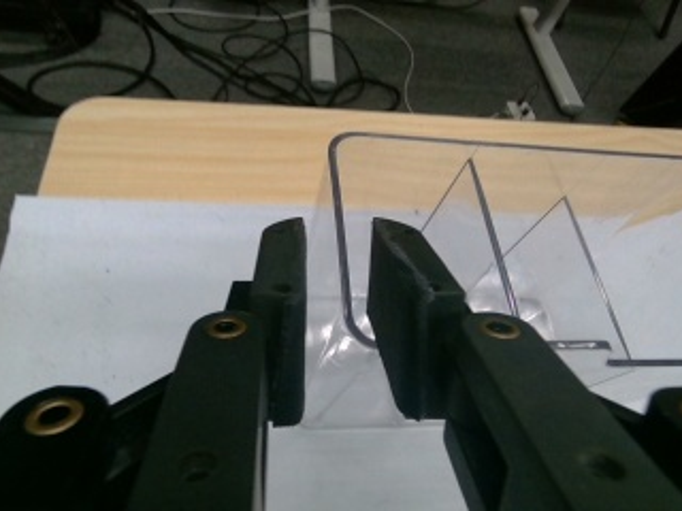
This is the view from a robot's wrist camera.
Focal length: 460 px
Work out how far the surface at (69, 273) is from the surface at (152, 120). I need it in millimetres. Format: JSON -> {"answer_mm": 121}
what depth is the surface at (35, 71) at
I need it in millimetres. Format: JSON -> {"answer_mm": 1057}
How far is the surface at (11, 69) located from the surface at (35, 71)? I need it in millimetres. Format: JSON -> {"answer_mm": 54}
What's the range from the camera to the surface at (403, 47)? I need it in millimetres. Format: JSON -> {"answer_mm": 1401}
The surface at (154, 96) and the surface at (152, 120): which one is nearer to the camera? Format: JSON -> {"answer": "surface at (152, 120)"}
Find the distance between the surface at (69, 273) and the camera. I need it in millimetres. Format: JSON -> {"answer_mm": 193}
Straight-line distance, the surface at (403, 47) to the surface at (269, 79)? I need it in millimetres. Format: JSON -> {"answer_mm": 451}
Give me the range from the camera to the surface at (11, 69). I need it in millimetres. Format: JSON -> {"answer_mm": 1048}
